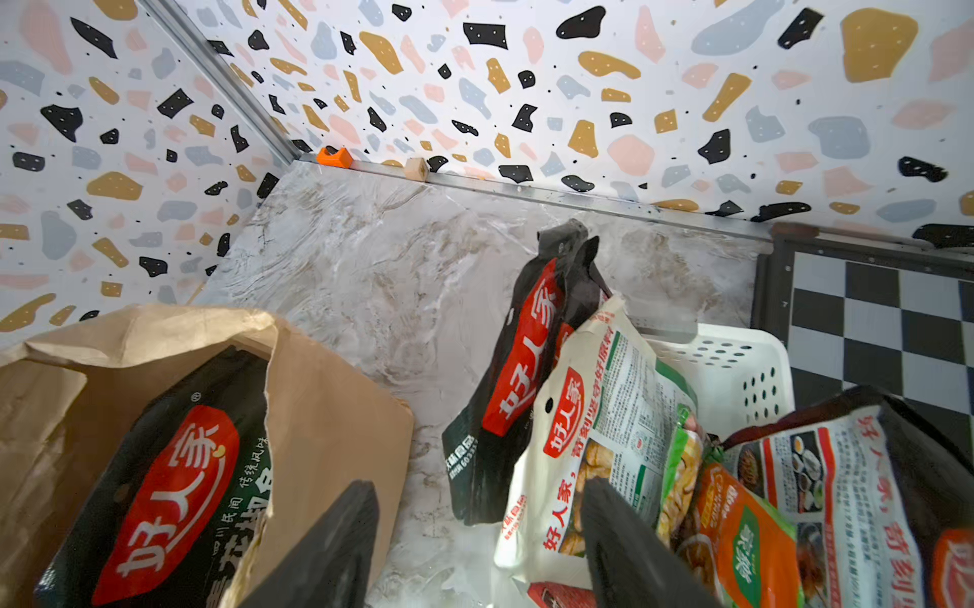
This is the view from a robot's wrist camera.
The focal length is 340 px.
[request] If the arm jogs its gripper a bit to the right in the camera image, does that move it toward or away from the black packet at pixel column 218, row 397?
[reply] Away from.
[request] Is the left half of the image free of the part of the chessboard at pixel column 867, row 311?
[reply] Yes.
